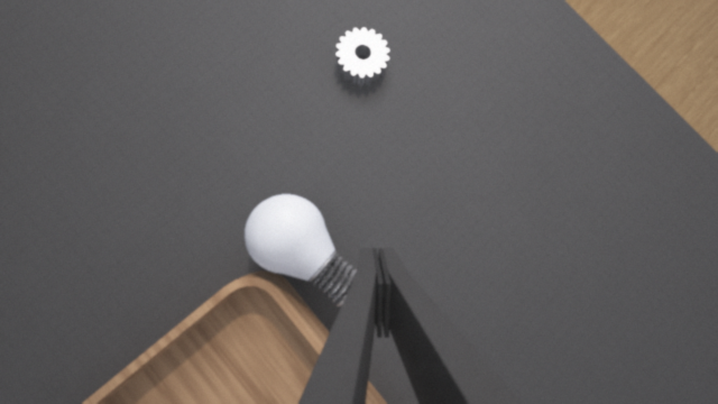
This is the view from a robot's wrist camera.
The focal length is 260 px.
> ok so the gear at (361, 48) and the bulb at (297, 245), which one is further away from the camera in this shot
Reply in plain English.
The gear lies farther out.
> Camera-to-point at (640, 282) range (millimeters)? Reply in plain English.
Depth: 213 millimeters.
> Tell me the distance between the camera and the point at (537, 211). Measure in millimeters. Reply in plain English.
214 millimeters, roughly.
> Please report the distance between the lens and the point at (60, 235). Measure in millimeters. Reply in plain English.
I'd estimate 188 millimeters.
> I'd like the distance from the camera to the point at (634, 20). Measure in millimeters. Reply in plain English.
Depth: 1369 millimeters.
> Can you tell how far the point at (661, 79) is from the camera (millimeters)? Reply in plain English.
Depth: 1338 millimeters.
